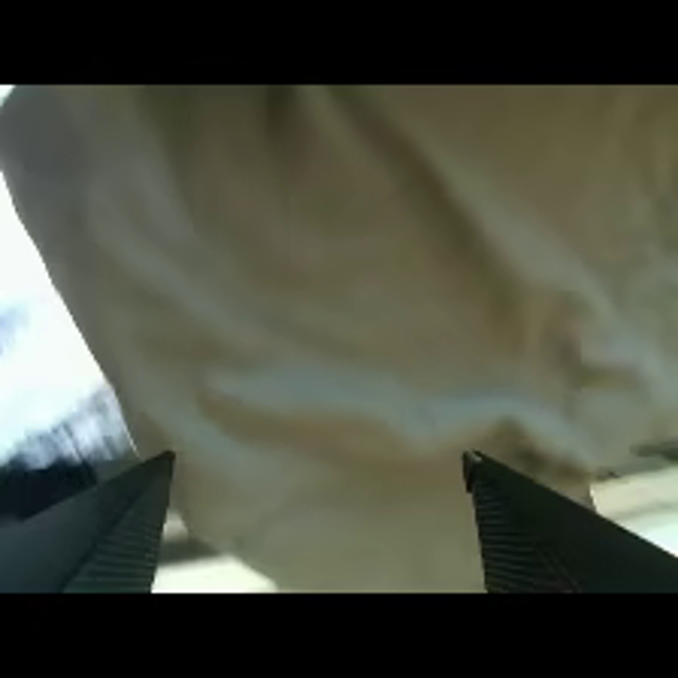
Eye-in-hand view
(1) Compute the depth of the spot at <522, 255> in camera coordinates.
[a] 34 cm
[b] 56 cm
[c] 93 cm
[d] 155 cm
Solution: [a]
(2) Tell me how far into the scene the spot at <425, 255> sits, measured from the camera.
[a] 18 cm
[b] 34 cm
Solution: [b]
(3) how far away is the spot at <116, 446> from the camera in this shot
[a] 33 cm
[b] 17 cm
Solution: [a]
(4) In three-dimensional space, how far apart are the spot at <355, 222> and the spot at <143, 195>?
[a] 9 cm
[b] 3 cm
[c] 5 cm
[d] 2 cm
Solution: [a]
